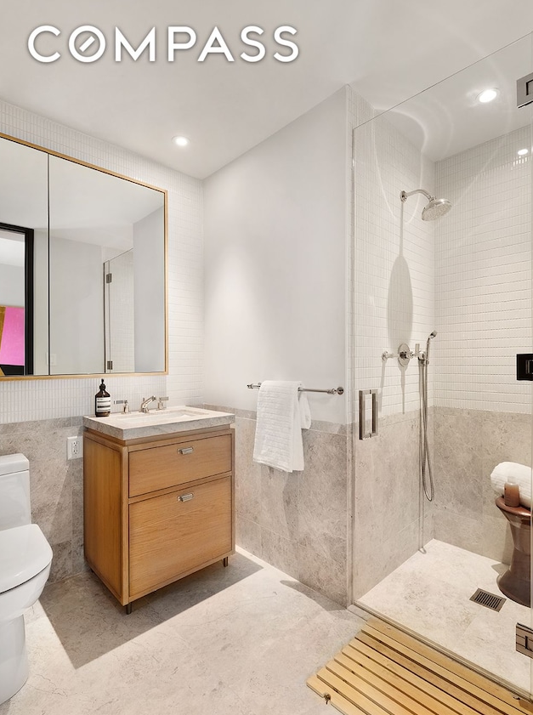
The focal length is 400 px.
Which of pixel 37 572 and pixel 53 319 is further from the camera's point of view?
pixel 53 319

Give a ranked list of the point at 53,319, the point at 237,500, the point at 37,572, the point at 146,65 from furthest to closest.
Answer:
the point at 237,500 → the point at 53,319 → the point at 146,65 → the point at 37,572

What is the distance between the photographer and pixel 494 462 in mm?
1495

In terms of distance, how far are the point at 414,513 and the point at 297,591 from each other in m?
0.77

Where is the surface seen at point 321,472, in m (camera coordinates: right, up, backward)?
(0.28, -0.58, -2.00)

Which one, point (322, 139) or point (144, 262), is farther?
point (144, 262)

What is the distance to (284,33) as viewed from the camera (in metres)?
1.61

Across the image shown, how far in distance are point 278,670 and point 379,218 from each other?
1.96 metres

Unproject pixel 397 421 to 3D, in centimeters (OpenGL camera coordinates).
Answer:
(60, -29, -184)

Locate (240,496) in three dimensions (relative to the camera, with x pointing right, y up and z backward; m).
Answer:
(-0.16, -0.89, -2.53)

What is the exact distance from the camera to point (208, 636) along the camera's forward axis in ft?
5.64

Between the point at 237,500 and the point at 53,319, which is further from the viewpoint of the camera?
the point at 237,500

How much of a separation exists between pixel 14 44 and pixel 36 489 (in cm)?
202

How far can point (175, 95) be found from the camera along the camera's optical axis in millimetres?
1945

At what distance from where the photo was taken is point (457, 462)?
1.61 m

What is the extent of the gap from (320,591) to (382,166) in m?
2.11

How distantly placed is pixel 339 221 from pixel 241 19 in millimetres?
884

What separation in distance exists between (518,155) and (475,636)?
1.78 meters

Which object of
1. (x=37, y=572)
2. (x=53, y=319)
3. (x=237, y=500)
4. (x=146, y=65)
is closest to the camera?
(x=37, y=572)

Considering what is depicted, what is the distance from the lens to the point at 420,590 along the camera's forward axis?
1716 mm

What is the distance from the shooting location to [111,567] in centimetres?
190

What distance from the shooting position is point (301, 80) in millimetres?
1863

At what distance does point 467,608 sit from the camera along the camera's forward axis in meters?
1.52
